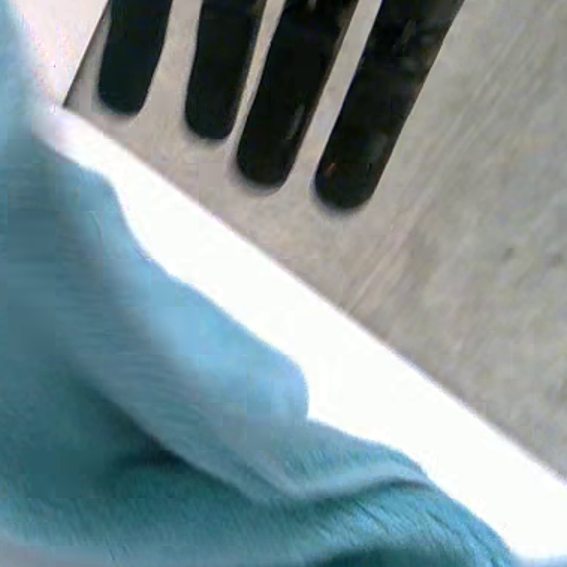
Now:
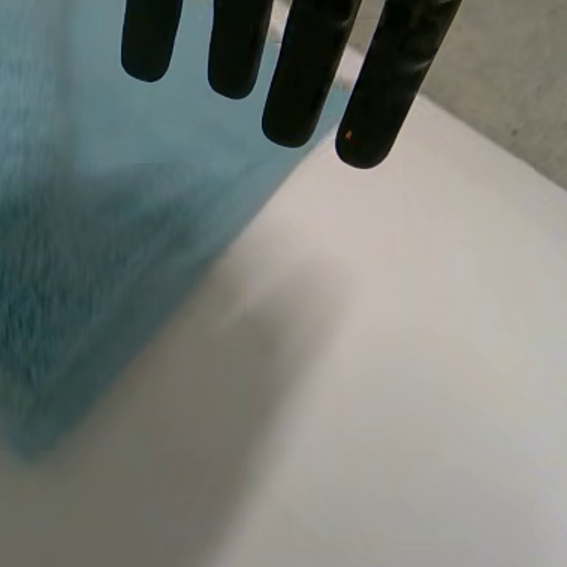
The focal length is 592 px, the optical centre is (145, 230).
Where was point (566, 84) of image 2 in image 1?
out of view
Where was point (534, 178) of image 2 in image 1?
out of view
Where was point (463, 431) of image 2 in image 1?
out of view
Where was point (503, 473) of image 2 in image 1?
out of view
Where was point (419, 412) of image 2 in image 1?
out of view
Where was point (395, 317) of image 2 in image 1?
out of view
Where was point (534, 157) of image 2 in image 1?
out of view
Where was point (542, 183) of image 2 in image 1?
out of view
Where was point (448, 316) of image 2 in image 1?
out of view
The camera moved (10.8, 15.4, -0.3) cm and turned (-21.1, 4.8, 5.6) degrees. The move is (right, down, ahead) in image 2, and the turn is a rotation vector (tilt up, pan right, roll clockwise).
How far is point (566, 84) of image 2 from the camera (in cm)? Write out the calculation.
Match in image 1: out of view, so can't triangulate
Depth ≈ 52.8 cm
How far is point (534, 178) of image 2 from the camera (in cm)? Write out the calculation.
Match in image 1: out of view, so can't triangulate
Depth ≈ 53.2 cm
